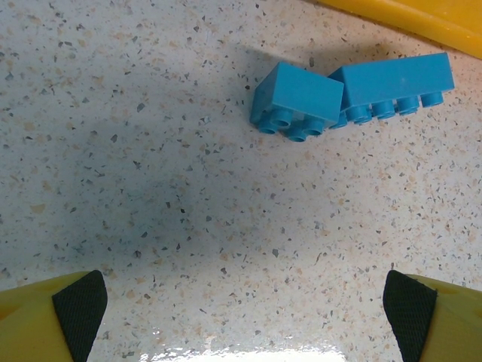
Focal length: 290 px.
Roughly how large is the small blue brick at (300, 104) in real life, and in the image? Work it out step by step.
True size ≈ 4.3 cm
Opposite edges: (254, 92), (339, 116)
Apparent size = √((339 - 254)² + (116 - 92)²) = 88 px
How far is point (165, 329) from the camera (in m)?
0.134
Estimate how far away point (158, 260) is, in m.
0.135
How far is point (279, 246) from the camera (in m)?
0.151
